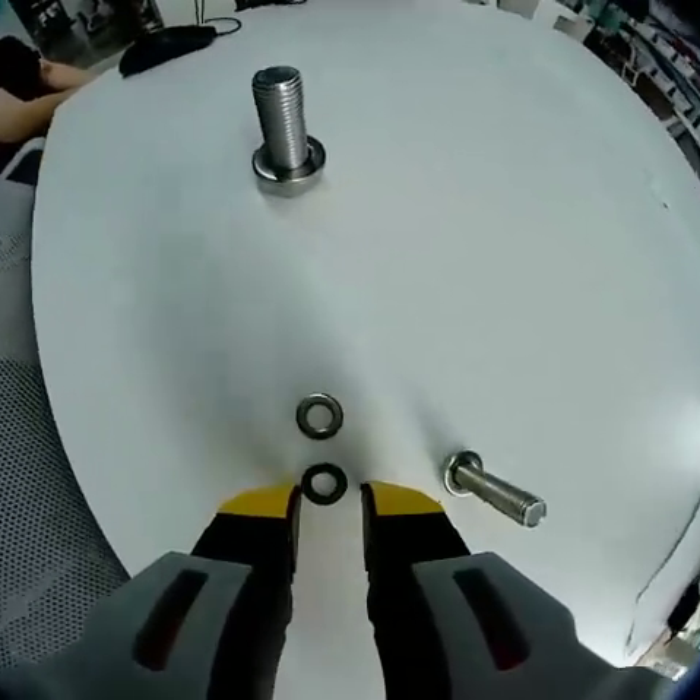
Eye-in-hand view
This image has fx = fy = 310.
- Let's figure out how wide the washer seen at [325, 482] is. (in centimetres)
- Something like 1.9 centimetres.
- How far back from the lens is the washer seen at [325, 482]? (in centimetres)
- I'd estimate 12.4 centimetres.
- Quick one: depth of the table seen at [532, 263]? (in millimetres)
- Maybe 135 millimetres.
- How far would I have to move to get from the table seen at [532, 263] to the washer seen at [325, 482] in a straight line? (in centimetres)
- Looks like 15.6 centimetres.
